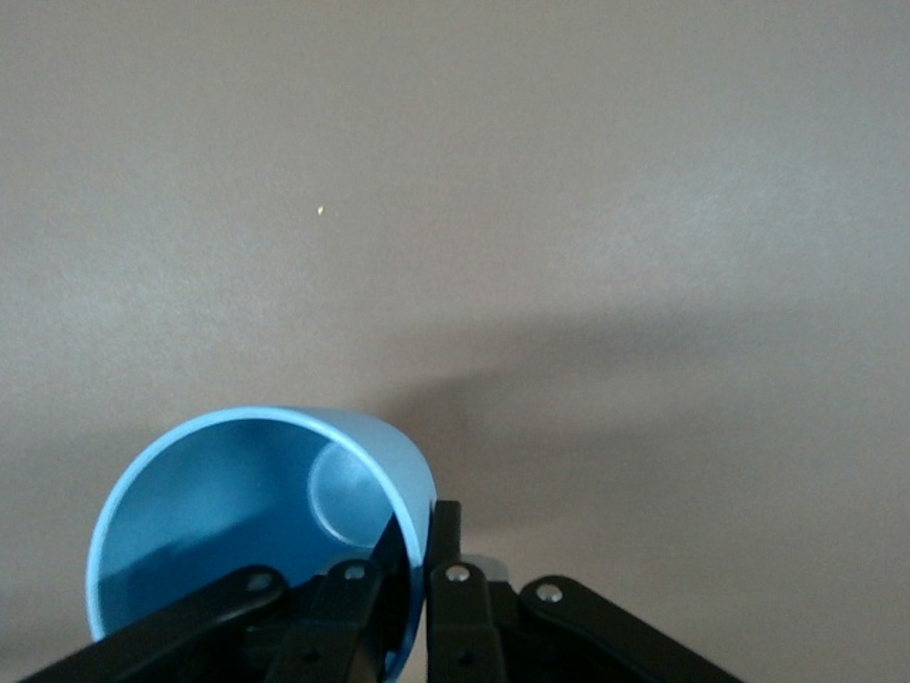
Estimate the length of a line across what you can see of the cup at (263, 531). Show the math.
Physical size ~ 7.7 cm
Edge pixels: (103, 508), (424, 555)
Apparent size = sqrt((424 - 103)**2 + (555 - 508)**2) = 324 px
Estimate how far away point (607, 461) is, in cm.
28.5
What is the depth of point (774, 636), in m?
0.301
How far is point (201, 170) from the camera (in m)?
0.254
